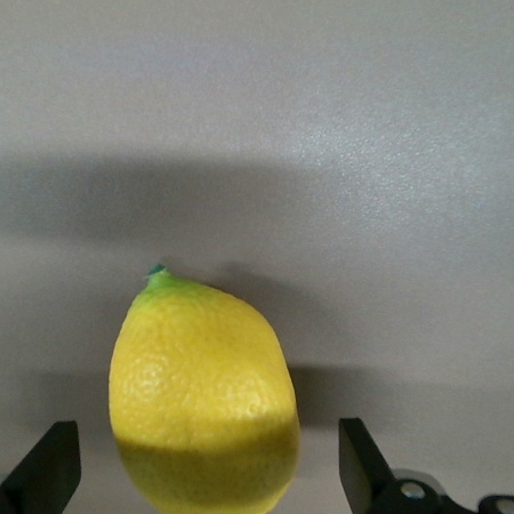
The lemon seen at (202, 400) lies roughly 45 mm from the fingertips.
